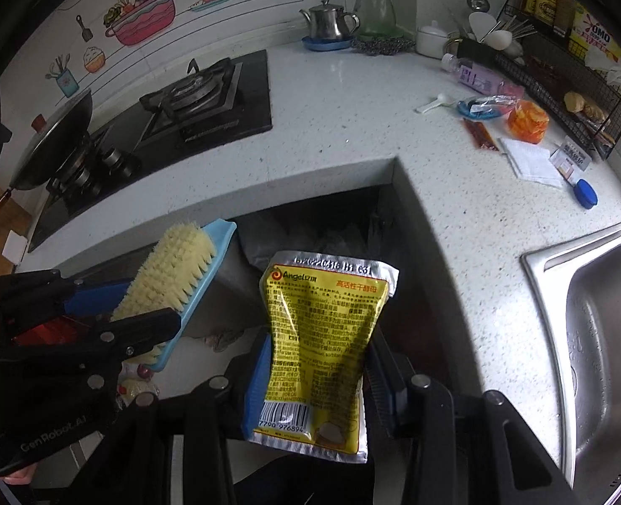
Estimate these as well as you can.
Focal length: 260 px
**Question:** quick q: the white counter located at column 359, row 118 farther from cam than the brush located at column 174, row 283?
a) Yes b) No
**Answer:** a

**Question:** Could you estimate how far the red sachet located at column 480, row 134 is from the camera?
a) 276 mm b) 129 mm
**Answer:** a

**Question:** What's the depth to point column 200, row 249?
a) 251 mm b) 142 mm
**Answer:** b

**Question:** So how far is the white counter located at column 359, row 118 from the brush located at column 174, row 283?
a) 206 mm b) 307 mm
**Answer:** b

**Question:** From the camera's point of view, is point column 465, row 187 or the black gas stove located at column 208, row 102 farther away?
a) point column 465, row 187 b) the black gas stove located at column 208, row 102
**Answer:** b

